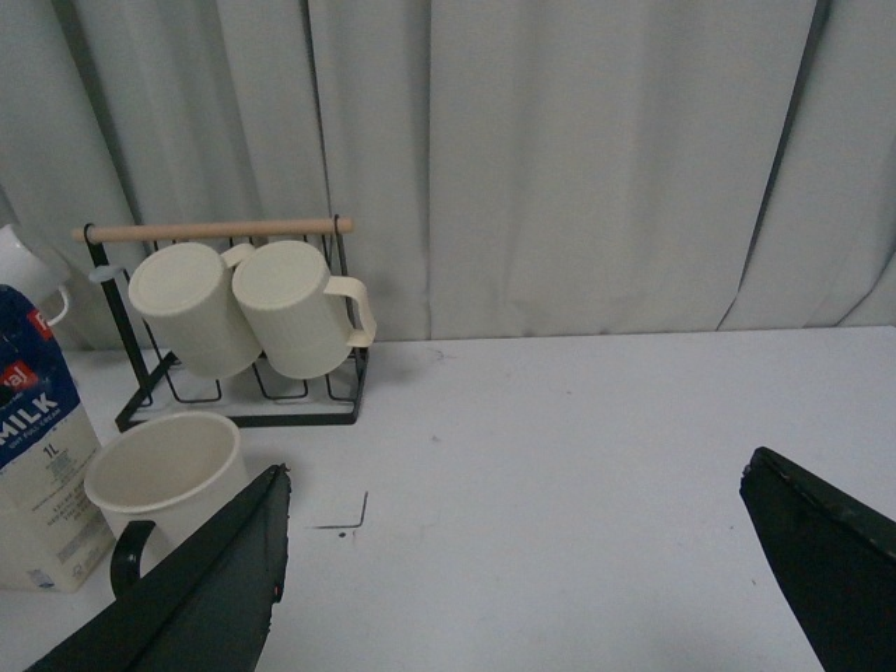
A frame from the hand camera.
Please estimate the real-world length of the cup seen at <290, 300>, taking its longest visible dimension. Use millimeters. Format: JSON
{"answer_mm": 117}
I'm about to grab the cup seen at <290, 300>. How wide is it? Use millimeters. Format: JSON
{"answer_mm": 82}
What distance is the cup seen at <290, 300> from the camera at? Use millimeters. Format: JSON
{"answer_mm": 425}
